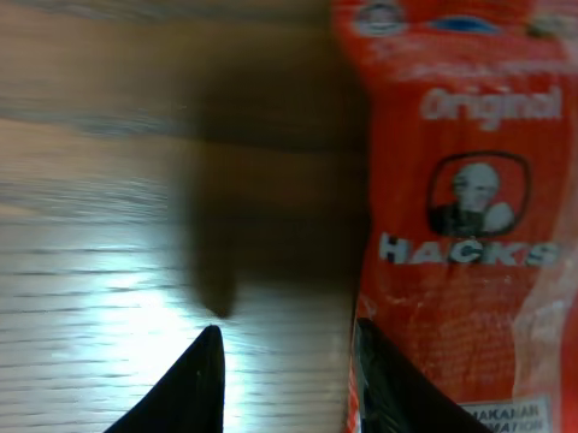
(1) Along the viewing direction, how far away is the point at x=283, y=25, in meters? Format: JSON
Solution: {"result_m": 0.089}
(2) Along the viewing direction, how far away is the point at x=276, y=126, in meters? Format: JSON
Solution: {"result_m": 0.095}
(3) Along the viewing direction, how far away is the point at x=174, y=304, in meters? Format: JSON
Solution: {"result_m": 0.103}
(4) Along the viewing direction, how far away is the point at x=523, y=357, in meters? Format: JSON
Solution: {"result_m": 0.106}
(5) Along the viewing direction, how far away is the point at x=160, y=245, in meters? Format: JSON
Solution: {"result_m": 0.099}
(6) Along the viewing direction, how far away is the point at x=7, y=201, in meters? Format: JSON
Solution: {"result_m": 0.092}
